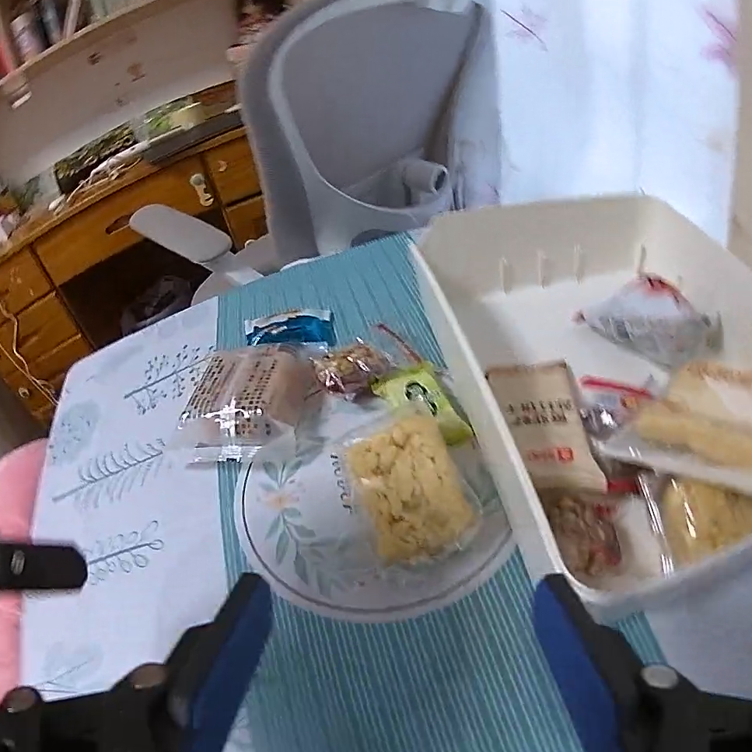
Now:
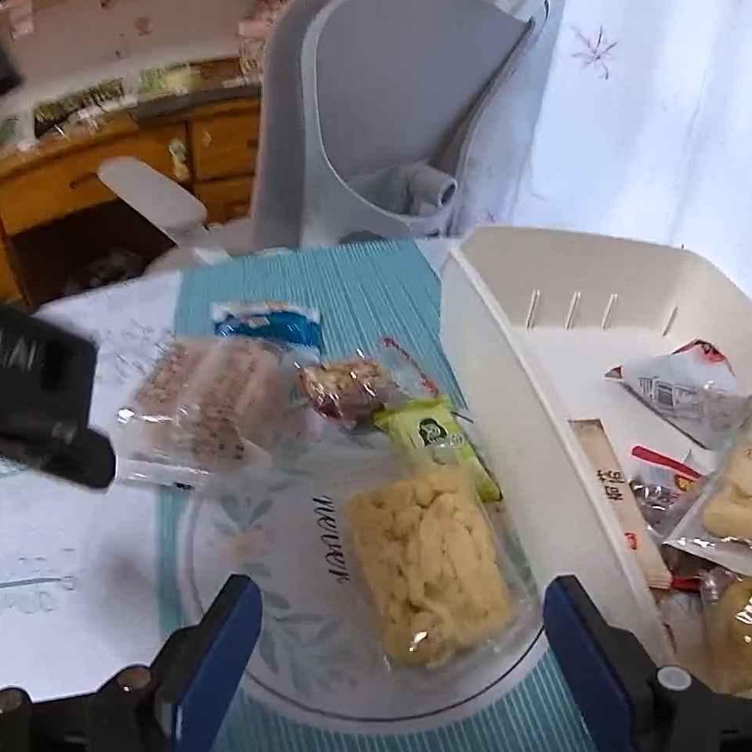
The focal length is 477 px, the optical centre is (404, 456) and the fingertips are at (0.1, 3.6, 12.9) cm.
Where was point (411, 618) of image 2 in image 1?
[393, 527]
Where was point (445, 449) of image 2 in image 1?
[423, 403]
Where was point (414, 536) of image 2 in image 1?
[394, 468]
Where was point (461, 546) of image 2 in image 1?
[427, 471]
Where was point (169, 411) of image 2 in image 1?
[215, 408]
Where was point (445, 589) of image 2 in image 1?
[418, 504]
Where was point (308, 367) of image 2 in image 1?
[317, 359]
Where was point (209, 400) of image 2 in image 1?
[243, 395]
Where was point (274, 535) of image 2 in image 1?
[303, 486]
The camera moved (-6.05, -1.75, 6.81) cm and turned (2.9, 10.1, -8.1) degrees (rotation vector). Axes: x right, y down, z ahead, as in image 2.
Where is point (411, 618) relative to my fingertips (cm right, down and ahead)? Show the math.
In image 1: (393, 527)
Lens distortion: small
Without the rotation = (393, 527) rotated by (-2.9, -10.1, 8.1) degrees = (295, 545)
Parallax in x = 295 − 411 = -116 px
Pixels from centre = 295 − 404 = -109 px
Depth = (focal length × move right − pixels from centre × move ahead) ÷ parallax = (477 × (-6.05) − (-109) × 6.81) ÷ (-116) = (-2885.85 − (-742.29)) ÷ (-116) = -2143.56 ÷ (-116) = 18.5 cm
Right of the camera ≈ 0.3 cm
Down from the camera ≈ 6.5 cm
From the fingertips = (right, down, depth) − fingertips = (0.3, 6.5, 18.5) − (0.1, 3.6, 12.9) = (0.2, 2.9, 5.6) cm
Would the fingertips close on that exact spot? no
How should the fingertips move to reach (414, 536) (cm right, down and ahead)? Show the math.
In image 1: (394, 468)
Lens distortion: small
Without the rotation = (394, 468) rotated by (-2.9, -10.1, 8.1) degrees = (305, 485)
Parallax in x = 305 − 414 = -109 px
Pixels from centre = 305 − 404 = -99 px
Depth = (focal length × move right − pixels from centre × move ahead) ÷ parallax = (477 × (-6.05) − (-99) × 6.81) ÷ (-109) = (-2885.85 − (-674.19)) ÷ (-109) = -2211.66 ÷ (-109) = 20.3 cm
Right of the camera = (x − centre x) × depth ÷ focal length = (414 − 404) × 20.3 ÷ 477 = 0.4 cm
Down from the camera = (y − centre y) × depth ÷ focal length = (536 − 456) × 20.3 ÷ 477 = 3.4 cm
From the fingertips = (right, down, depth) − fingertips = (0.4, 3.4, 20.3) − (0.1, 3.6, 12.9) = (0.3, -0.2, 7.4) cm
Would the fingertips close on that exact spot? no
